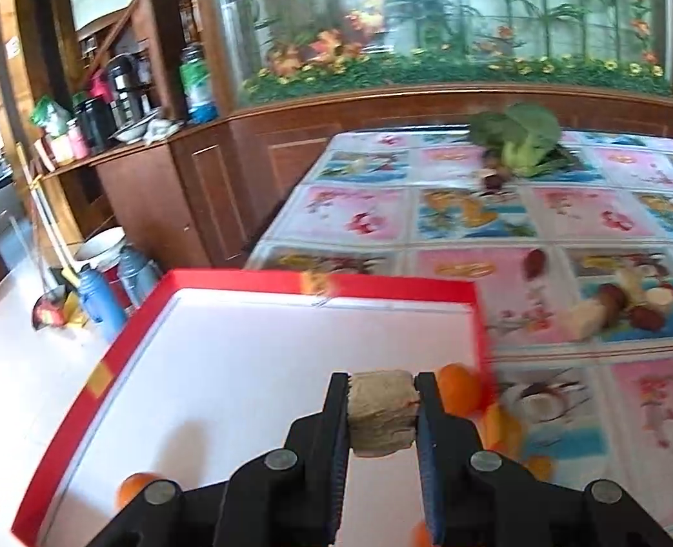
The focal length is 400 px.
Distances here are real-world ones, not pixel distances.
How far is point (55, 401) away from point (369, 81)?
1774 millimetres

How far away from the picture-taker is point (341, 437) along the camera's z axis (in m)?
0.091

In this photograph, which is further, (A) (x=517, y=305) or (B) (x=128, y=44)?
(B) (x=128, y=44)

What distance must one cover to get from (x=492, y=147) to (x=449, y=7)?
3.184ft

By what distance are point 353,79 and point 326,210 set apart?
3.335 ft

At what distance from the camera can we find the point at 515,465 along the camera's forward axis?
0.233ft

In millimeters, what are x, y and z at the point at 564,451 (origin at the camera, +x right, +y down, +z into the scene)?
(127, 101, 181)

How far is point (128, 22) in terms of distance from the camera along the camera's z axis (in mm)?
1395

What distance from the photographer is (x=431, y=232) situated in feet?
1.304

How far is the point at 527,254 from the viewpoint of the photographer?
0.340 meters

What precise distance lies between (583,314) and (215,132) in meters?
1.414

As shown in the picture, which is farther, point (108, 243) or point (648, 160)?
point (108, 243)

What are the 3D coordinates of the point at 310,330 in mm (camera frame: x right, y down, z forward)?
(-20, 42, 291)

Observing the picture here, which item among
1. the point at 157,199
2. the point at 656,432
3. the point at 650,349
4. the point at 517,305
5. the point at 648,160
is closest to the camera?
the point at 656,432

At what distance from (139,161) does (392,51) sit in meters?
1.009

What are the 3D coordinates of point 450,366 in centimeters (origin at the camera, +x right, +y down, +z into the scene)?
(6.4, 5.3, 21.4)

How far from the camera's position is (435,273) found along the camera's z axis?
339 millimetres

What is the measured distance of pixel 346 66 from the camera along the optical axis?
1.258 metres

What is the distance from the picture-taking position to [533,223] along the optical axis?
38.1 centimetres

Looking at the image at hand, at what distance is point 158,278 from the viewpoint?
1555 millimetres

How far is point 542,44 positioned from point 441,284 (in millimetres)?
1328

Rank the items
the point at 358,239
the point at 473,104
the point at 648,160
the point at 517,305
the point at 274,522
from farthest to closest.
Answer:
1. the point at 473,104
2. the point at 648,160
3. the point at 358,239
4. the point at 517,305
5. the point at 274,522
